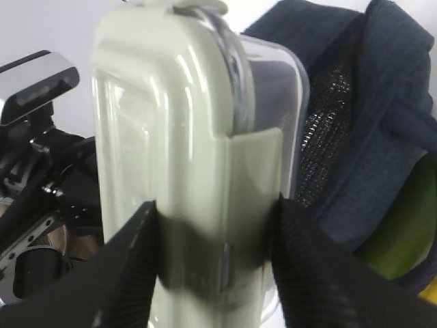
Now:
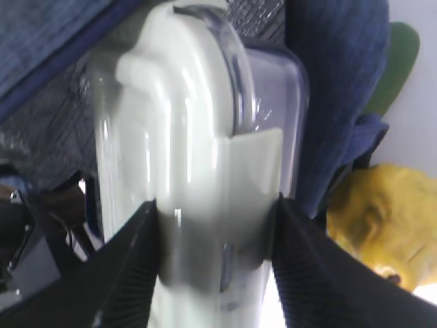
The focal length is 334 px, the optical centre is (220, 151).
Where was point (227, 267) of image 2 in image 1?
moved
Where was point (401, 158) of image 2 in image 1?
out of view
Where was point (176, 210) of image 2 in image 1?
moved
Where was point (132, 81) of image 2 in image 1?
moved
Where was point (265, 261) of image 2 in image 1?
moved
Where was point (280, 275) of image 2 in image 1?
on the gripper
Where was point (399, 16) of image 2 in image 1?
out of view
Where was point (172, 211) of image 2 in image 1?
moved
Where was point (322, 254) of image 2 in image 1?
on the gripper
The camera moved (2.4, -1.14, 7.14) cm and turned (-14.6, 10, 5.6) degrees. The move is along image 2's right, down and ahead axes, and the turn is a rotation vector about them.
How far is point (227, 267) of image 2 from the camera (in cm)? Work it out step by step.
In image 1: it moved, so can't triangulate
Estimated depth ≈ 10.4 cm
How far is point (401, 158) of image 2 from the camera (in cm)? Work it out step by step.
In image 1: out of view, so can't triangulate
Estimated depth ≈ 23.6 cm
